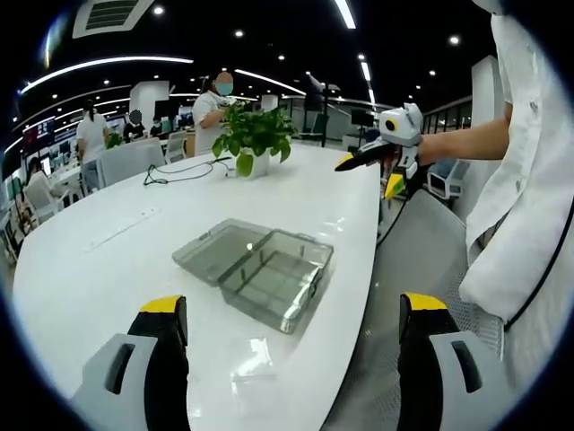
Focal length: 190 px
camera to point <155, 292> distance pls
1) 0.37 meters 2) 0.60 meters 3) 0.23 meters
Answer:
3
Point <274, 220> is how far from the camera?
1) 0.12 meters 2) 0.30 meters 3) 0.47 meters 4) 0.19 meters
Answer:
3
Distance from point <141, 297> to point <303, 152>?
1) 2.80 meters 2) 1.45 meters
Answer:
2
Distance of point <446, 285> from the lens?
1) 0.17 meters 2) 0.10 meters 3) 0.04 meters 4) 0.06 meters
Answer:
1
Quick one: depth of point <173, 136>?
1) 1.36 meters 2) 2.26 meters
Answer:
2
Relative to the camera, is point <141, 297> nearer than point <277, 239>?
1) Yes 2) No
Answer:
1
